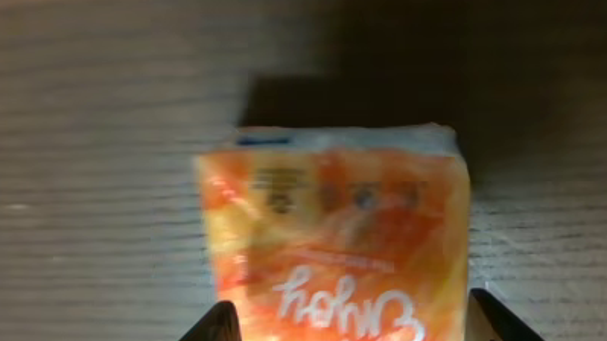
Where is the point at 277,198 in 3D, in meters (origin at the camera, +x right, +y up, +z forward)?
(-0.005, -0.005, 0.095)

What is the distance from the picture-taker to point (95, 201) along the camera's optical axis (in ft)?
0.44

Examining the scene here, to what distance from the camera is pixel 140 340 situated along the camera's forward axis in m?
0.14

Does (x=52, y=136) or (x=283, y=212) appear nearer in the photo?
(x=283, y=212)

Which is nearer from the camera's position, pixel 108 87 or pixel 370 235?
pixel 370 235

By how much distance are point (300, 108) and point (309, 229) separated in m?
0.03

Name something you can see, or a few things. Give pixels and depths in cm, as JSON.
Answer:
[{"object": "packet", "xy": [343, 239], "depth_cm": 9.3}]

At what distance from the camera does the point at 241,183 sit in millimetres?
96

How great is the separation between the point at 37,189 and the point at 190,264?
0.04 meters

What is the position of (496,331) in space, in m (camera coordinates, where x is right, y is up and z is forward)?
(0.030, -0.025, 0.074)

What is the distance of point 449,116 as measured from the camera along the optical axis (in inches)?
4.30

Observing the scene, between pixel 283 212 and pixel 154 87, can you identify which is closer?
pixel 283 212

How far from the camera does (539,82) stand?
0.339 feet

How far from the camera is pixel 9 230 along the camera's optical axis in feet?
0.46

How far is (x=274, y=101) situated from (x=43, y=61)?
58 millimetres

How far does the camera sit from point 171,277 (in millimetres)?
136

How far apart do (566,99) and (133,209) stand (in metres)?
0.11

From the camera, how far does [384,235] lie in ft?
0.30
